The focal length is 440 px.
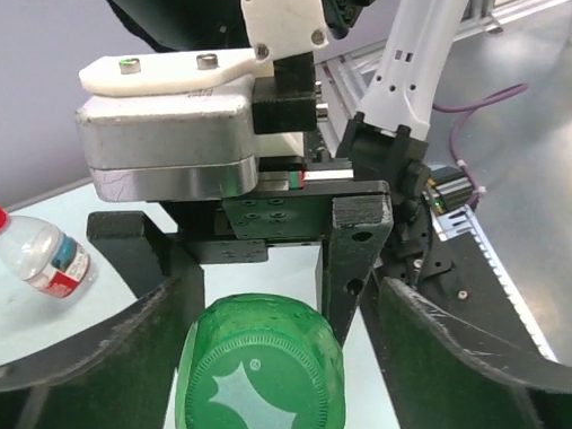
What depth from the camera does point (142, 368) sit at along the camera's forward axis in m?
0.10

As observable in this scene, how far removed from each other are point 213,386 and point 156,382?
0.02m

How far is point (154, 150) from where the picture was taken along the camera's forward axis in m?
0.11

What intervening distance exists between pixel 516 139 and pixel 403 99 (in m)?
0.24

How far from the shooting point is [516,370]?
2.87 inches

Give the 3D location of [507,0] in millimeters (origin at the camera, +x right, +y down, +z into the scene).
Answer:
(344, -332, 694)

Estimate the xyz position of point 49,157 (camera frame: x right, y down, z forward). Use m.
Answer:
(-0.399, -0.096, 0.743)

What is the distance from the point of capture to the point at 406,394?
0.11 metres

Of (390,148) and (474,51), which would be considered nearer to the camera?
(390,148)

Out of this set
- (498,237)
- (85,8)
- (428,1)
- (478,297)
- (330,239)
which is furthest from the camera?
(85,8)

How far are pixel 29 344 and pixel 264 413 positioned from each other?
0.57 meters

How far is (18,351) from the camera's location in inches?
22.40

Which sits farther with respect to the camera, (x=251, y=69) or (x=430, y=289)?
(x=430, y=289)

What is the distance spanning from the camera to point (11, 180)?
0.76 m

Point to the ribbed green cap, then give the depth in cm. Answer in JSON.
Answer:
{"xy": [261, 406], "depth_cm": 12.1}

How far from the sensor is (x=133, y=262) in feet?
0.57

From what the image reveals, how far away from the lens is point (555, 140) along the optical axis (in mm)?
542

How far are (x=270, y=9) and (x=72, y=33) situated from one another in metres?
0.60
